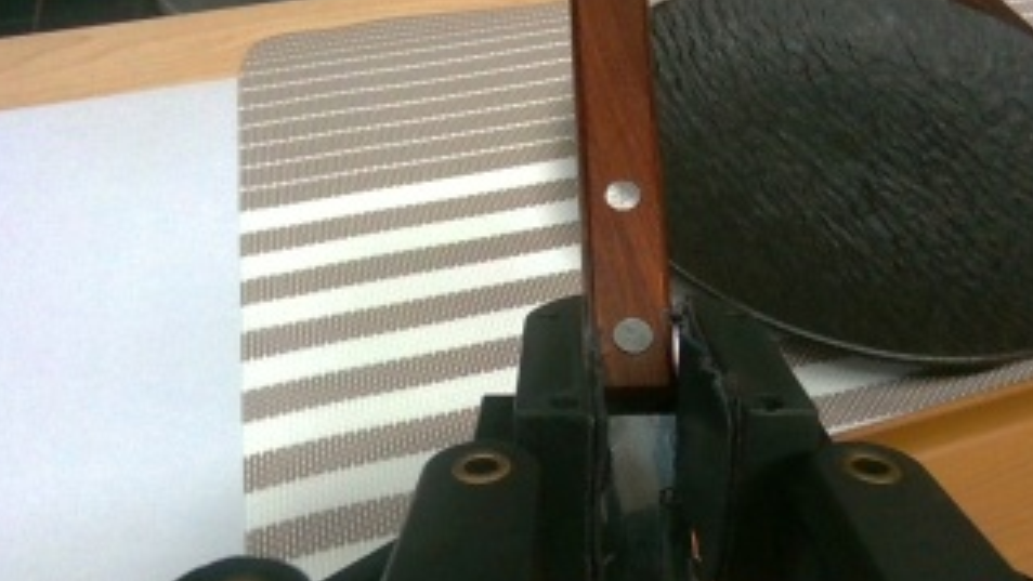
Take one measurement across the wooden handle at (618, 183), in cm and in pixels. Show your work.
True size ≈ 1.1 cm
Endpoints: (582, 185), (660, 181)
Apparent size = √((660 − 582)² + (185 − 181)²) = 78 px
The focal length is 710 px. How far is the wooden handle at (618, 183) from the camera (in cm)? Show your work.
Distance from the camera = focal length × true size / apparent size = 710 × 1.1 / 78 = 10.0 cm
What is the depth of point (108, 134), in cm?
28.3
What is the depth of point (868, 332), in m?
0.208
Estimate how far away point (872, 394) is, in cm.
21.4
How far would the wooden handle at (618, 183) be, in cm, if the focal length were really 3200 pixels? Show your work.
Distance from the camera = focal length × true size / apparent size = 3200 × 1.1 / 78 = 45.1 cm
